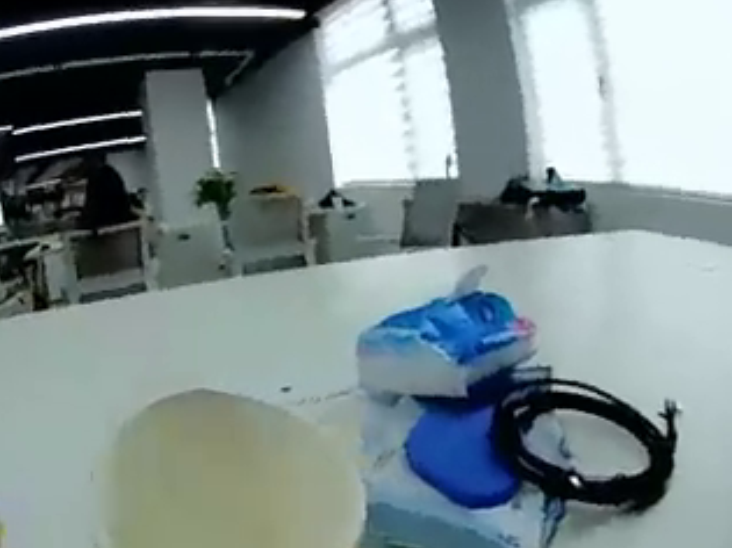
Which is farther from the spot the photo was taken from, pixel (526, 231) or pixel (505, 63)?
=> Pixel (505, 63)
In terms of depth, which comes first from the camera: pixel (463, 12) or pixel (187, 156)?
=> Pixel (463, 12)
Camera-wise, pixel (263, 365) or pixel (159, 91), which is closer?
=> Pixel (263, 365)
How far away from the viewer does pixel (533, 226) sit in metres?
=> 2.41 metres
